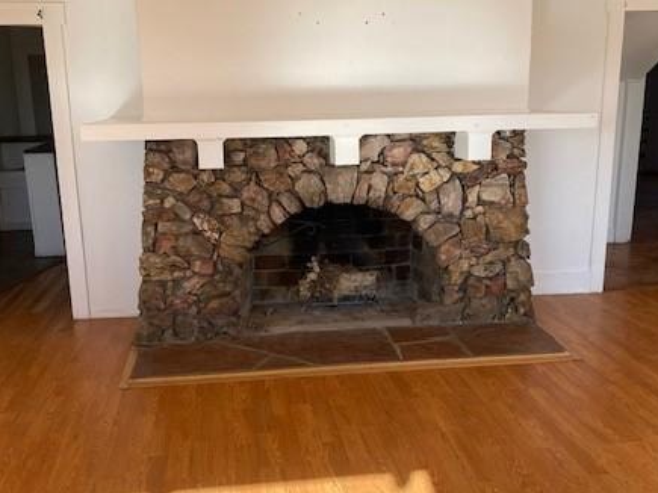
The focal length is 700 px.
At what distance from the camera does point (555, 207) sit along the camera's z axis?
4.76 meters

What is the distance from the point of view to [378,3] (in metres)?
3.87

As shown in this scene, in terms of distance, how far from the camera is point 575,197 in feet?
15.6

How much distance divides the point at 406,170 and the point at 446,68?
615 mm

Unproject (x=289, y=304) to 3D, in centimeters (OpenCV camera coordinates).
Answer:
(-26, 38, 455)

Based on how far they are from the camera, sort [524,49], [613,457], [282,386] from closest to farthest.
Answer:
[613,457] → [282,386] → [524,49]

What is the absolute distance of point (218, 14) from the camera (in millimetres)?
3786

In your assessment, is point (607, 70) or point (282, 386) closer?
point (282, 386)

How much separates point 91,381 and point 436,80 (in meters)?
2.46

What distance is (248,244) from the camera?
3958 millimetres

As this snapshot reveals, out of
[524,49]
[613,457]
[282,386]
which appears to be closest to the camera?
[613,457]

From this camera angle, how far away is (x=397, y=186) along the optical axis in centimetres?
397

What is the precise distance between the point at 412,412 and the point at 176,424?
1.04 metres

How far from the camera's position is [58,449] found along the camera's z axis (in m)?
2.81

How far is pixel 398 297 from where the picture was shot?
15.4 ft

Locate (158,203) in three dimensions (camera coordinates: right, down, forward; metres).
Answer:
(-0.94, -0.23, 3.87)

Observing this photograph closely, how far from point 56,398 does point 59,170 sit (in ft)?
5.43

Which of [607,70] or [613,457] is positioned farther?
[607,70]

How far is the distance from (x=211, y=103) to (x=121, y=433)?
72.2 inches

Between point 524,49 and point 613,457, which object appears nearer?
point 613,457

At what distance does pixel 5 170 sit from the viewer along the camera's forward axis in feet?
23.7

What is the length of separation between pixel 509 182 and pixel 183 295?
1.98 metres

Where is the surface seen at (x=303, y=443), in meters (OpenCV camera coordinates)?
(-0.10, 0.81, 2.83)
